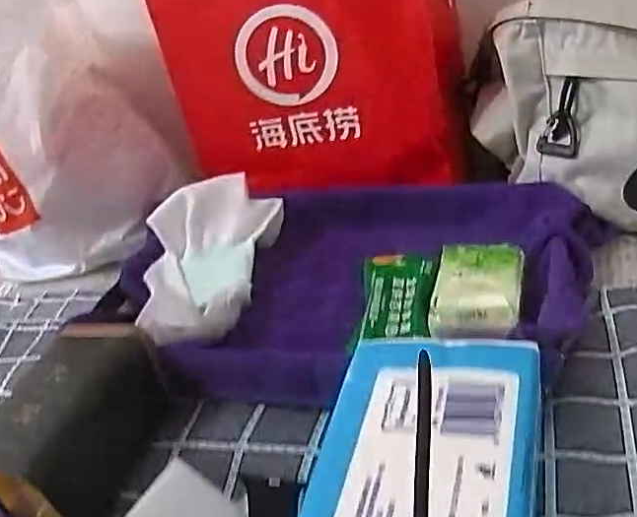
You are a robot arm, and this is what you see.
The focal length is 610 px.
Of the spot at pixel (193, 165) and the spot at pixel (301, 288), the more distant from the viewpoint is the spot at pixel (193, 165).
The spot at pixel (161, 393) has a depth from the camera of 36 centimetres.
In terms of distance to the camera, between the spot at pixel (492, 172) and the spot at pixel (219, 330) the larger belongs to the spot at pixel (492, 172).
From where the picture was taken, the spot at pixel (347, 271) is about 46 centimetres away.
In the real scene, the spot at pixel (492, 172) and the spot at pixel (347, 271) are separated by 17 centimetres, point to point.
